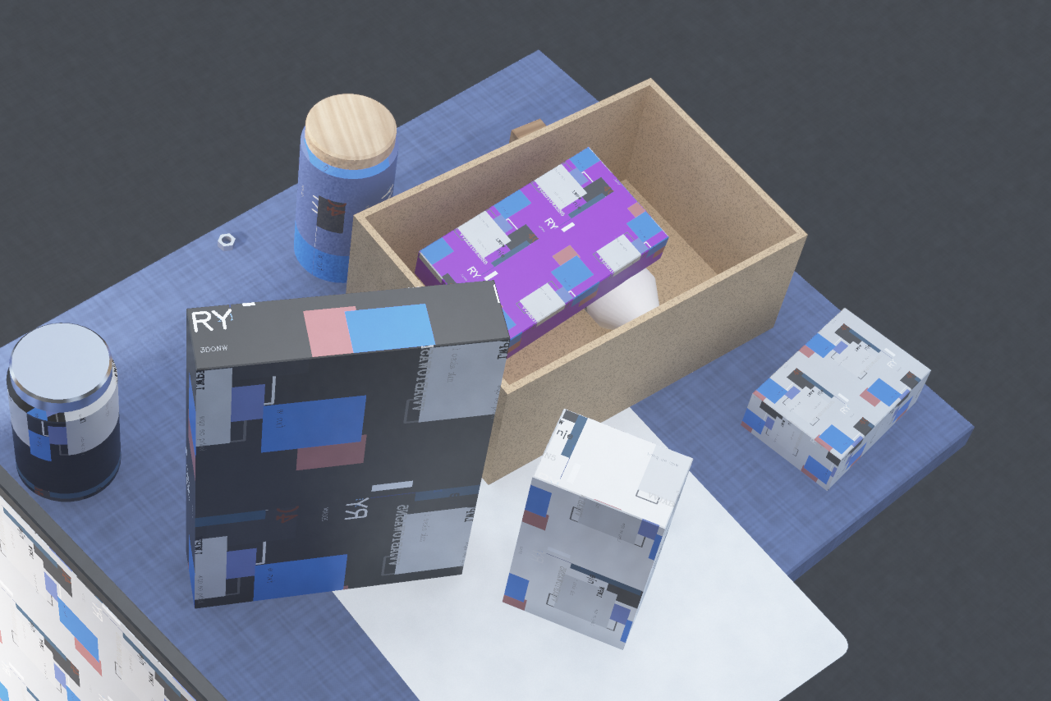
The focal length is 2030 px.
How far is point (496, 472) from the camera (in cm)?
156.3
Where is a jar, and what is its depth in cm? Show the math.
Position in the image: (341, 178)
Endpoints: (298, 185), (393, 191)
Size in the image = sqrt((393 - 298)^2 + (191 - 185)^2) = 95 px
Physical size ≈ 7.5 cm
Depth = focal length * physical size / size in the image = 2030 * 7.5 / 95 = 160.3 cm
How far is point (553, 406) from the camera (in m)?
1.542
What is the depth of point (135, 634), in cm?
94.7
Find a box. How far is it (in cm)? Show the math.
Position in the image: (549, 247)
Endpoints: (505, 198), (578, 311)
Size in the image = sqrt((578 - 505)^2 + (311 - 198)^2) = 135 px
Physical size ≈ 10.8 cm
Depth = focal length * physical size / size in the image = 2030 * 10.8 / 135 = 162.4 cm
